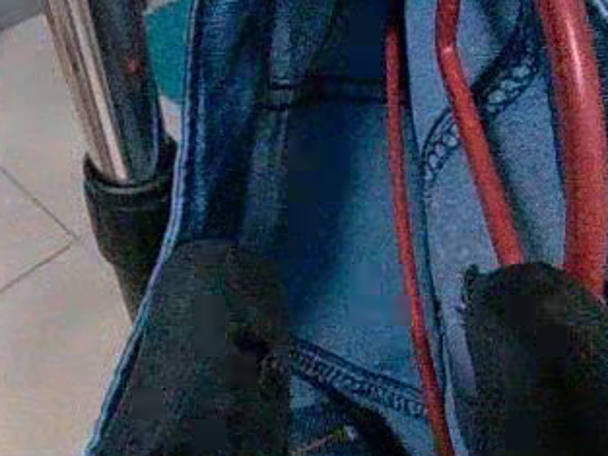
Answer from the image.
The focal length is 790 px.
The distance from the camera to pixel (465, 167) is 14.8 centimeters.
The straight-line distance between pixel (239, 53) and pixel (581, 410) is 14.4 centimeters.
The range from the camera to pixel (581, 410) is 6.7 centimeters.
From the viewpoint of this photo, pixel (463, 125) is 14.5 centimeters away.
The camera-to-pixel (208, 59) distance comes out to 18.7 centimeters.
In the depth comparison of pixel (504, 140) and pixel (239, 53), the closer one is pixel (504, 140).
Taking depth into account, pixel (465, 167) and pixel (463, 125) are 0.8 centimeters apart.
